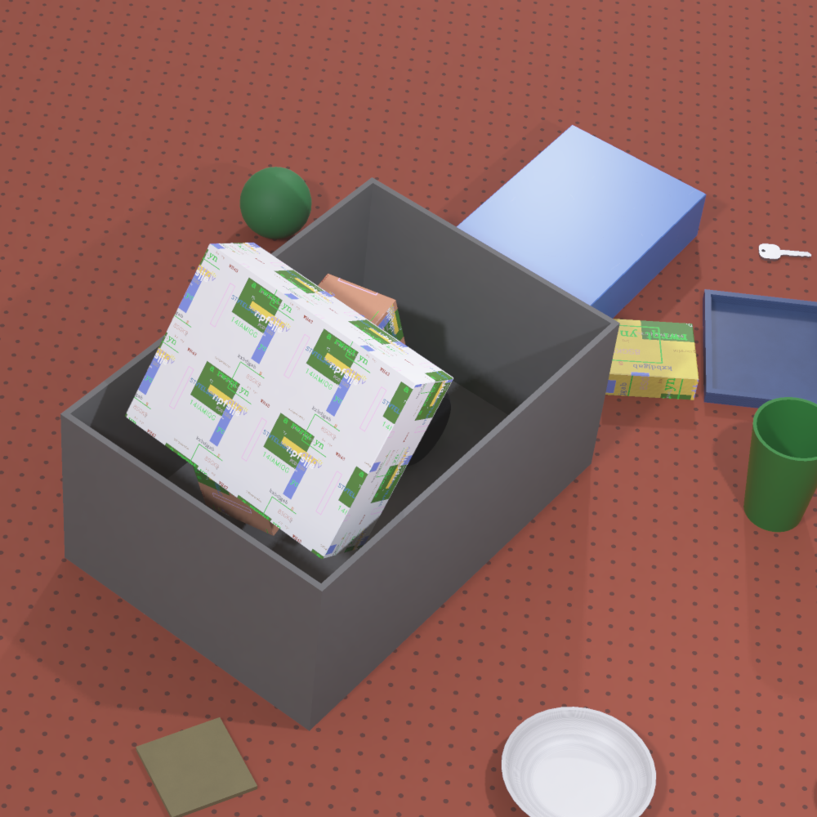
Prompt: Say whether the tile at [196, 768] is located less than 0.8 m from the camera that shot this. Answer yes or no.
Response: No.

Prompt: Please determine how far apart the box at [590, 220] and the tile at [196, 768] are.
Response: 0.68 m.

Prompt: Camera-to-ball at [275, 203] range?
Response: 2.21 m.

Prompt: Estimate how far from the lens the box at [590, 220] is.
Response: 2.23 m.

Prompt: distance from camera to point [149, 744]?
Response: 1.85 m.

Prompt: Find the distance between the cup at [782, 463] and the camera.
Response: 1.99 m.

